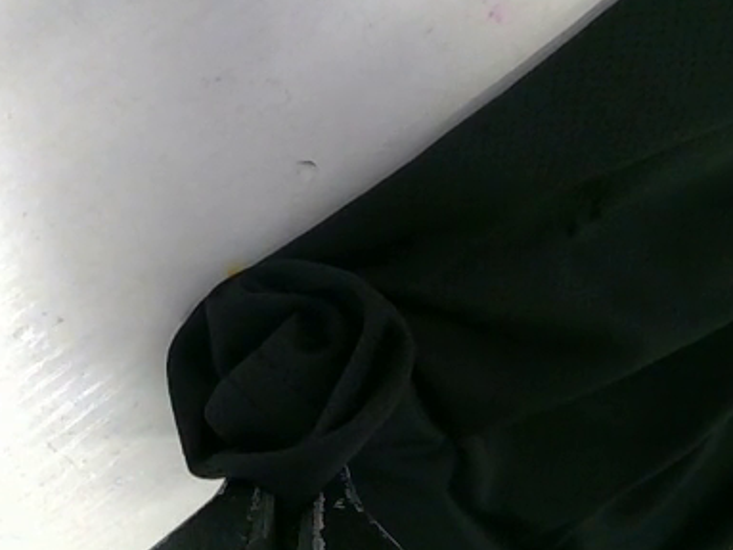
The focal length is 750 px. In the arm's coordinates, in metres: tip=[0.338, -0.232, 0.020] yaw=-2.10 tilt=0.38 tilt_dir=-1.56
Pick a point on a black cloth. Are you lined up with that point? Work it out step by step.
Black cloth: pixel (634, 319)
Where the gripper would land: (287, 420)
Error right in the picture ~ 0.067 m
Error up in the picture ~ 0.023 m
Picture right, in the arm's axes = (cos(yaw), sin(yaw)) = (cos(-2.10), sin(-2.10)) = (-0.505, -0.863)
Picture up, in the arm's axes = (-sin(yaw), cos(yaw)) = (0.863, -0.505)
Move = error right * picture right + error up * picture up = 0.067 * (-0.505, -0.863) + 0.023 * (0.863, -0.505) = (-0.014, -0.069) m
New position = tip + move = (0.338, -0.232) + (-0.014, -0.069) = (0.324, -0.301) m
Length of the move = sqrt((-0.014)**2 + (-0.069)**2) = 0.070 m
Lined up (within 0.02 m)? 0.070 >= 0.02, so no
